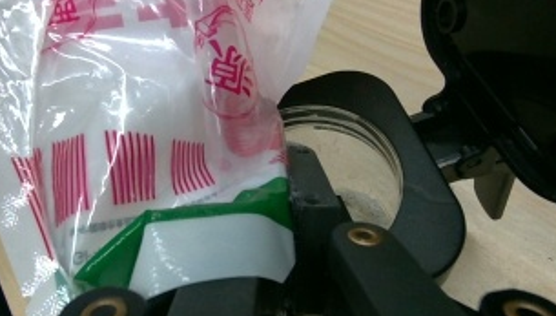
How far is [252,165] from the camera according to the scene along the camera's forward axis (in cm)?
8.5

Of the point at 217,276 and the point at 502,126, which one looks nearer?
the point at 217,276

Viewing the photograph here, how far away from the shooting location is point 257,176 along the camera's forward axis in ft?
0.277

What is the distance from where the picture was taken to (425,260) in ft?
0.322

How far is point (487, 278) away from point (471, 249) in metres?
0.013

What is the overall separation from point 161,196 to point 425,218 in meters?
0.066

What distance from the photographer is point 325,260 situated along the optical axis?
7.9 cm

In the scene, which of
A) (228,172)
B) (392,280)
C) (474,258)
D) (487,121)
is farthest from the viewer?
(474,258)

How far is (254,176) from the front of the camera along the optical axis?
84 mm

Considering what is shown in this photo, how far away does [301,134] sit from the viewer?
0.464 feet

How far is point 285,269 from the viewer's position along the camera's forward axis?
72 mm

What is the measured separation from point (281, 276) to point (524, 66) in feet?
0.237

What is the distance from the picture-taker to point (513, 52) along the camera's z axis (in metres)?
0.096

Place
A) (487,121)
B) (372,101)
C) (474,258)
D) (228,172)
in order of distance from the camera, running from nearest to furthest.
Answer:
(228,172) → (487,121) → (372,101) → (474,258)

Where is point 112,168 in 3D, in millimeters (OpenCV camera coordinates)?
(-34, 2, 78)

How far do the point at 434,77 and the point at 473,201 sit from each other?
0.257 feet

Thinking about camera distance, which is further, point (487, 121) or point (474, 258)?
point (474, 258)

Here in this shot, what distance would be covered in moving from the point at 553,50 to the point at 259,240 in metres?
0.071

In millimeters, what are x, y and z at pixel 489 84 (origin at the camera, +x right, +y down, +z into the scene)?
(53, -19, 105)

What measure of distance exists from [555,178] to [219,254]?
7.1 cm

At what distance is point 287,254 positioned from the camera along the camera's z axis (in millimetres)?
75

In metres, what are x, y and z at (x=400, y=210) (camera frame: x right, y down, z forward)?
(0.031, 0.014, 0.106)

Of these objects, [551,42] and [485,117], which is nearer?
[551,42]
